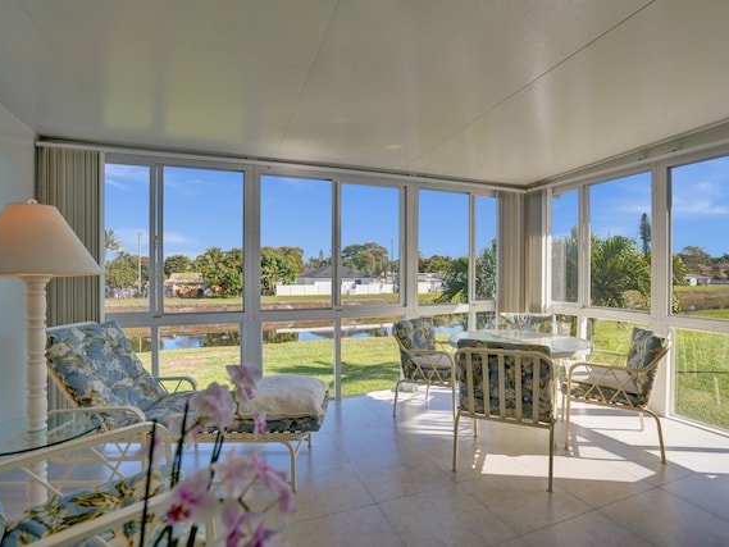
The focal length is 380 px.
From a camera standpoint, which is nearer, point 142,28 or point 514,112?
point 142,28

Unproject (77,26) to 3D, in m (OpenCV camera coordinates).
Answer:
(-1.32, -1.14, 1.82)

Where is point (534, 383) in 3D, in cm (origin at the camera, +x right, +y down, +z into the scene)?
(108, 70, 236)

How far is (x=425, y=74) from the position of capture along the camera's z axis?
2.19 meters

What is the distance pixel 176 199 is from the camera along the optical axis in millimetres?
3684

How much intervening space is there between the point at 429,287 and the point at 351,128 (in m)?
2.19

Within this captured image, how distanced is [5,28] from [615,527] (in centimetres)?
386

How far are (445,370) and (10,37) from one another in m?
3.50

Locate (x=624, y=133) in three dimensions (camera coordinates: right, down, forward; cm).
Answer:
(216, -116, 307)

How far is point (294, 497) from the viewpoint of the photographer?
484 mm

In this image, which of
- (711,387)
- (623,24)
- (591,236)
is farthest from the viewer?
(591,236)

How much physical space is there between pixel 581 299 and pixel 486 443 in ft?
7.30

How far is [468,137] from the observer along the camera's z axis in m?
3.19

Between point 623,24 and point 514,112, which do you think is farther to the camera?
point 514,112

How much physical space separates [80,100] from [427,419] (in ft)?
11.8

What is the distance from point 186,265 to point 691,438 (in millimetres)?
4589

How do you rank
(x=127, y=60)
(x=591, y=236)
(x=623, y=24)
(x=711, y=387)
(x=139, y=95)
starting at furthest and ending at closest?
1. (x=591, y=236)
2. (x=711, y=387)
3. (x=139, y=95)
4. (x=127, y=60)
5. (x=623, y=24)

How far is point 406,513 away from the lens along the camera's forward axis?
6.94 feet

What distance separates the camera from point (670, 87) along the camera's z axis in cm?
228

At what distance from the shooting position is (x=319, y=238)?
412 centimetres

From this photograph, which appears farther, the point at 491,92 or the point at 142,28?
the point at 491,92

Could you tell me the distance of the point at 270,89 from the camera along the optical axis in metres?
2.38

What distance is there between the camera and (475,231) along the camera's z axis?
473cm
